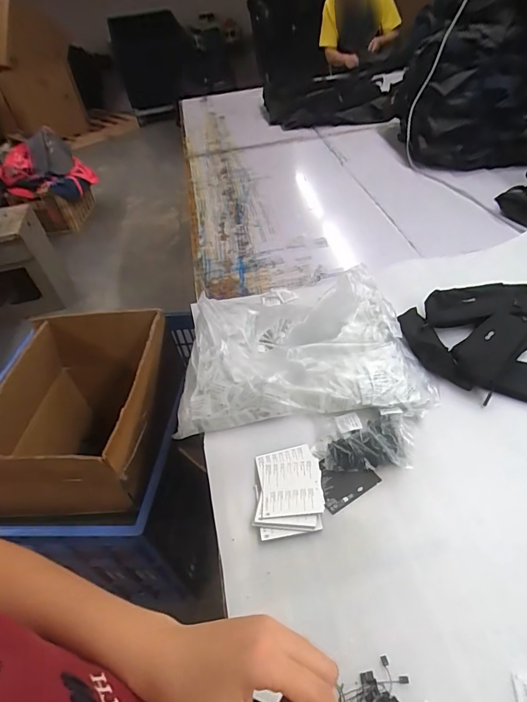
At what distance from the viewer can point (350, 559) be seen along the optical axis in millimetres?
538

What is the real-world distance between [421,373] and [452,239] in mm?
710

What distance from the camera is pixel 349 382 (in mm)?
736

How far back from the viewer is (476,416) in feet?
2.32

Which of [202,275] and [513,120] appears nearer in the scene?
[202,275]

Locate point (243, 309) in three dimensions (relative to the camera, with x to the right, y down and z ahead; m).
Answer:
(-0.041, -0.084, 0.955)

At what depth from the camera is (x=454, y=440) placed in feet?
2.21

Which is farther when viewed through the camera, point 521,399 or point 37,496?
point 37,496

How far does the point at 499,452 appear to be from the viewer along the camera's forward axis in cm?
65.2

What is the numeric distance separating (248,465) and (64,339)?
1.03m

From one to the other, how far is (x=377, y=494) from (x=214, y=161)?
71.15 inches

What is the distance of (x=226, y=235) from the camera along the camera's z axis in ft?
4.63

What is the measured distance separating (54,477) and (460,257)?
117.3cm

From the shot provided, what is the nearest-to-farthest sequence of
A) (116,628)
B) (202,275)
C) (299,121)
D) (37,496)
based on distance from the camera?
(116,628)
(37,496)
(202,275)
(299,121)

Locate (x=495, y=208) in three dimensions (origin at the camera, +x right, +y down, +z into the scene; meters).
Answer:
(0.713, -0.428, 1.298)

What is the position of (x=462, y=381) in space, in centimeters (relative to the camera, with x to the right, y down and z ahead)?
(37.2, 6.0, 75.6)

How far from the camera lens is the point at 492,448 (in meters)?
0.66

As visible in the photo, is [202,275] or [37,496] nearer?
[37,496]

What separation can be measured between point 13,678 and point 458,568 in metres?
0.52

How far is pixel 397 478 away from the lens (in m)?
0.63

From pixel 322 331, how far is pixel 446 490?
1.355 feet

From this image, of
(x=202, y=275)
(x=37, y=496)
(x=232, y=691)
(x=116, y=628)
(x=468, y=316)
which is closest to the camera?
(x=232, y=691)

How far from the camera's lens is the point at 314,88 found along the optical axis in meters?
2.06
